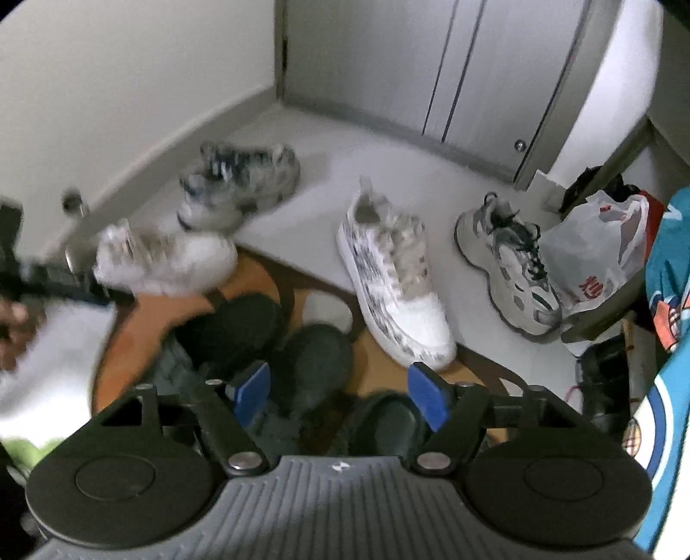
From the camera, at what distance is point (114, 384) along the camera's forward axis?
35.5 cm

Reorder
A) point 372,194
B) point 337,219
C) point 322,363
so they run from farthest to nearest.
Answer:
point 337,219, point 372,194, point 322,363

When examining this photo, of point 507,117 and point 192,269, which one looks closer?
point 192,269

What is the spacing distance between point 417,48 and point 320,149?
0.34m

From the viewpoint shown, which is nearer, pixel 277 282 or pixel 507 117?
pixel 277 282

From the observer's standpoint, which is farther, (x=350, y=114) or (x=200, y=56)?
(x=350, y=114)

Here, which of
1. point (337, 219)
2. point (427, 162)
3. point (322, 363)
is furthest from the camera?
point (427, 162)

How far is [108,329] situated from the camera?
39.8cm

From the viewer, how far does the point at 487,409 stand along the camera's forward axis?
0.248 feet

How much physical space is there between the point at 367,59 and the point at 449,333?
25.66 inches

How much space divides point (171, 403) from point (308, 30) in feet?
2.84

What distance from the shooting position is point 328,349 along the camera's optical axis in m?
0.39

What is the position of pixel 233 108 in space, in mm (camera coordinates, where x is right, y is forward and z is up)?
(-271, 655, 455)

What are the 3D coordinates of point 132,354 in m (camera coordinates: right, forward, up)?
(-0.305, 0.383, -0.087)

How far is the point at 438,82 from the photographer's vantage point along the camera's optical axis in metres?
0.59

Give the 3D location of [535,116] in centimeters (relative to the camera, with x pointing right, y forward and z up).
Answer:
(42.4, 53.0, 39.2)

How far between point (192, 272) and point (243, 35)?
59.6cm

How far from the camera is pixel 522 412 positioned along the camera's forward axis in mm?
71

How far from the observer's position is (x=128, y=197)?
0.50 m

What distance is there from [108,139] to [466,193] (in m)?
0.74

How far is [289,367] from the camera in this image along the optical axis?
1.230ft

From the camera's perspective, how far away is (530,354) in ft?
1.48

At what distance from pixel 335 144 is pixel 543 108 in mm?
497
